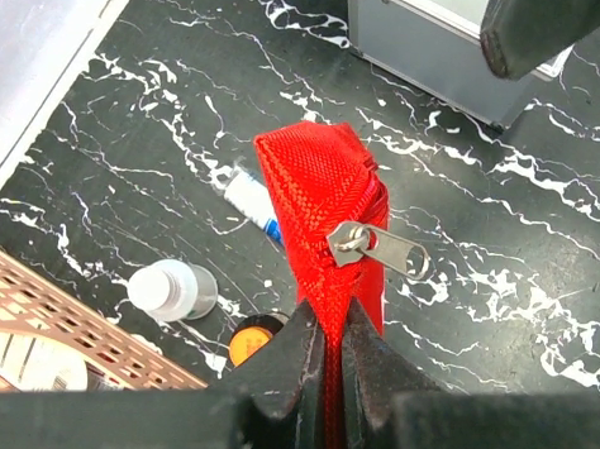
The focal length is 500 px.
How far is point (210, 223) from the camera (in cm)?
43.8
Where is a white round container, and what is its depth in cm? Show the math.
Pixel: (174, 290)
Edge pixels: (172, 259), (172, 320)
Apparent size = 320 - 259 = 61 px
True size: about 4.4 cm
Distance from the camera = focal length * true size / apparent size = 500 * 4.4 / 61 = 36.1 cm
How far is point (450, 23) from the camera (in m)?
0.33
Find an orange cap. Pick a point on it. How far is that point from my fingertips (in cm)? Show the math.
Where the fingertips would meet: at (334, 303), depth: about 14.9 cm
Orange cap: at (238, 347), depth: about 32.7 cm
Forward = object depth - fingertip depth = 32.7 - 14.9 = 17.8 cm
Right of the fingertips: about -6.5 cm
Down from the fingertips: about 5.2 cm
Distance = sqrt(forward^2 + right^2 + down^2) = sqrt(17.8^2 + (-6.5)^2 + 5.2^2) = 19.7 cm
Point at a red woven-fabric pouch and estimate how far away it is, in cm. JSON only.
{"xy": [322, 182], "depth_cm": 10.5}
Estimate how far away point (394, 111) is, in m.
0.44
